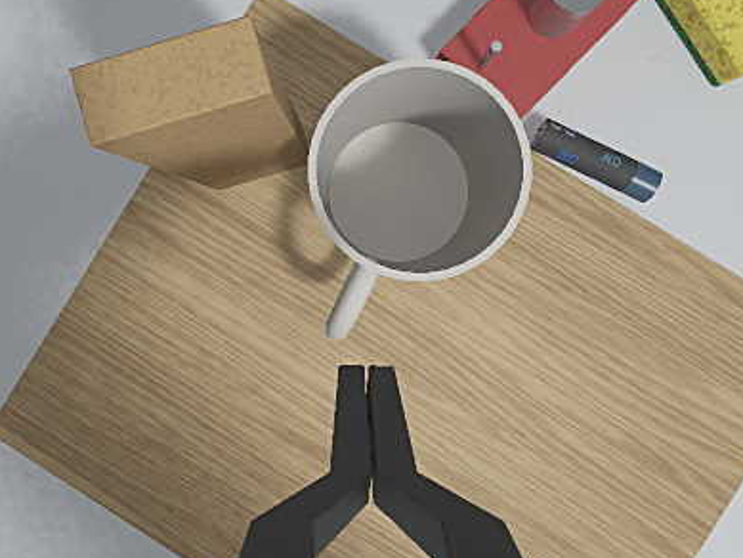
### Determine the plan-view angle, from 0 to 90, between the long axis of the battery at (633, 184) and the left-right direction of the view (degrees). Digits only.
26

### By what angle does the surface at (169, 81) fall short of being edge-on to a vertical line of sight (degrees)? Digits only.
90

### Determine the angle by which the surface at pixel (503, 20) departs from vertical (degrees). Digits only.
90

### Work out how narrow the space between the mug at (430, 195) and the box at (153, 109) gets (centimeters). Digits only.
0.9

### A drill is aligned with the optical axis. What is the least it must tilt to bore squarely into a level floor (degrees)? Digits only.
4

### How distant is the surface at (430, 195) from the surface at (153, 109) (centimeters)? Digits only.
19.0

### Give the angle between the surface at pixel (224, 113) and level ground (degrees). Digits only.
89

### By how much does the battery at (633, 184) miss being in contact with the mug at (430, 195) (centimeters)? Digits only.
3.3

